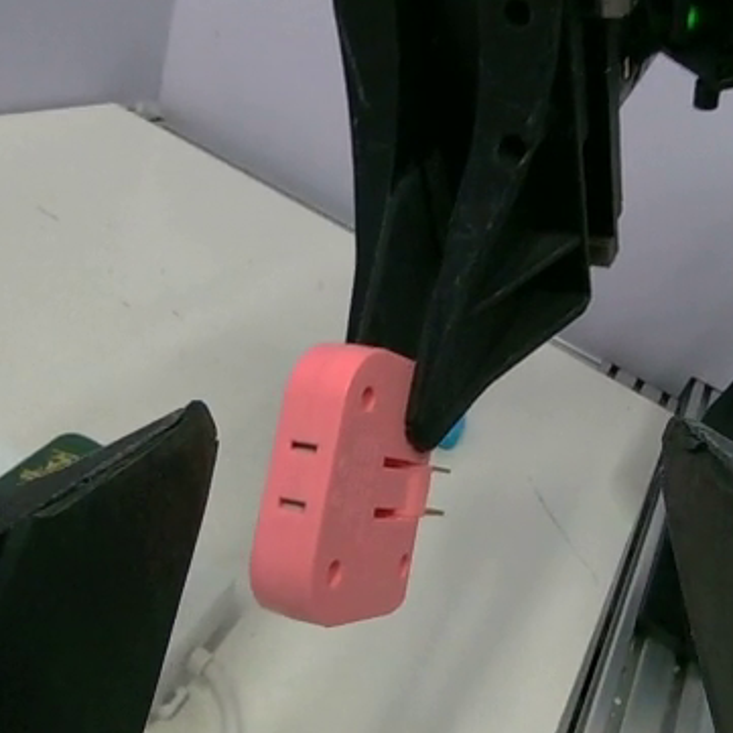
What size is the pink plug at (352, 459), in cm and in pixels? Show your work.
Actual size: about 6.1 cm
Endpoints: (318, 624), (376, 350)
Size in the image = sqrt((376 - 318)^2 + (624 - 350)^2) = 280 px
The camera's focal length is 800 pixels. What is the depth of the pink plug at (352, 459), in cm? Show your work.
Distance = focal length * actual size / size in the image = 800 * 6.1 / 280 = 17.4 cm
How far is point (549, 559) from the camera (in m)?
0.526
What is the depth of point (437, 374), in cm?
20.1
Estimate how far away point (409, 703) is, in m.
0.398
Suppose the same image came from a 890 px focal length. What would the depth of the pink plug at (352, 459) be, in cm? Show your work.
Distance = focal length * actual size / size in the image = 890 * 6.1 / 280 = 19.4 cm
